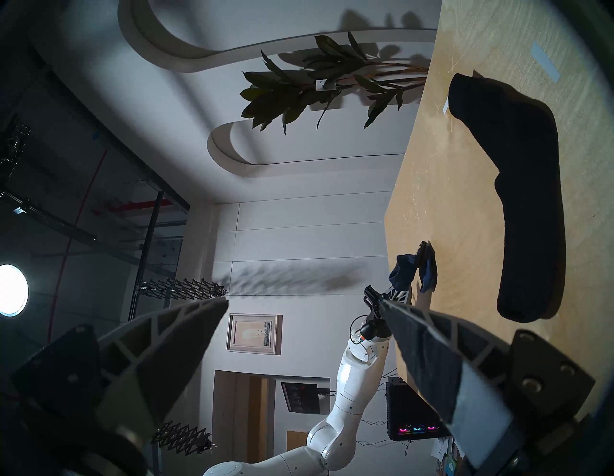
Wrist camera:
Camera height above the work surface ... 177 mm
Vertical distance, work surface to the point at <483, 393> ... 140 mm
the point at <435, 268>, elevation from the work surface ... 0 mm
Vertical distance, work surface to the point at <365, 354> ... 128 mm
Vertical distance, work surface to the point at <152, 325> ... 239 mm
